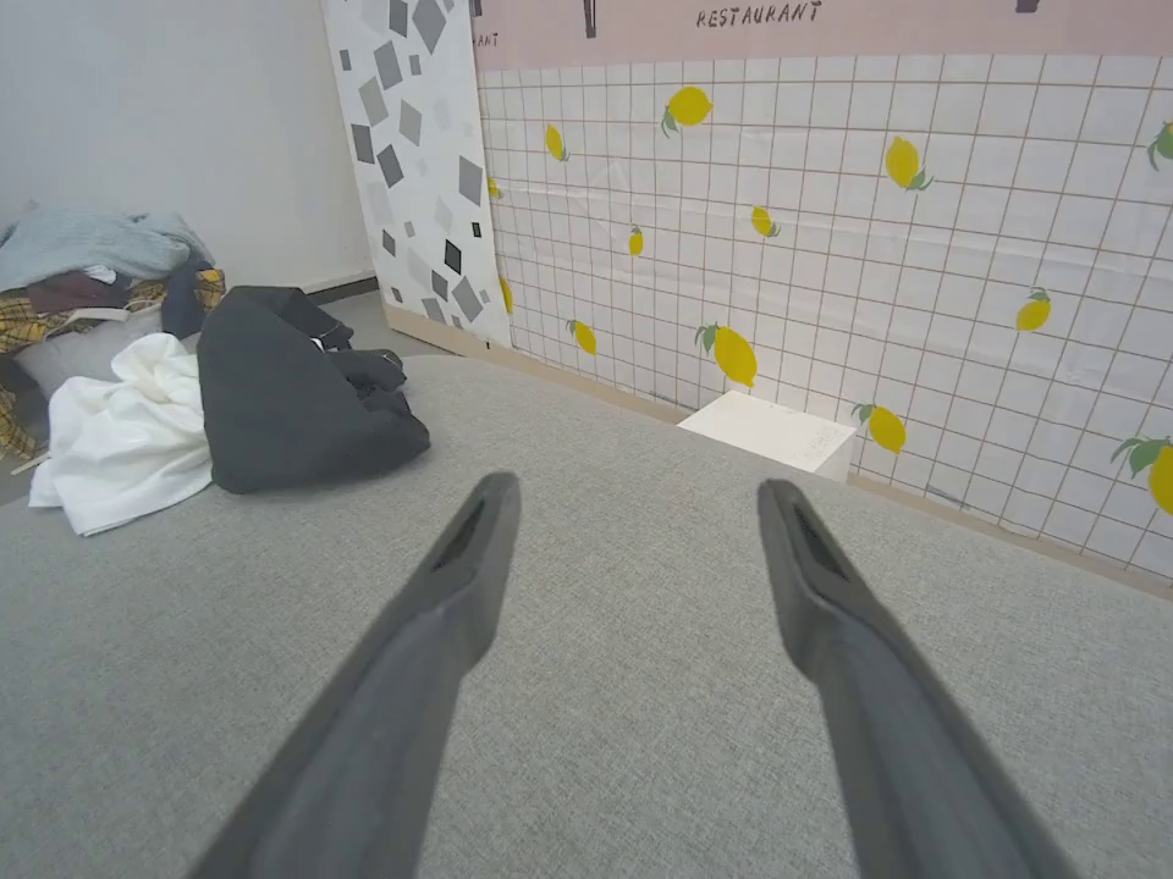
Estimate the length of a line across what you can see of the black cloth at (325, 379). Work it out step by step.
True size ~ 15.7 cm
Edge pixels: (201, 395), (403, 370)
Size in pixels = sqrt((403 - 201)**2 + (395 - 370)**2) = 204 px
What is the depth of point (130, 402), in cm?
37.6
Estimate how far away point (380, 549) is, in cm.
33.6
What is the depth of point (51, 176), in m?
1.392
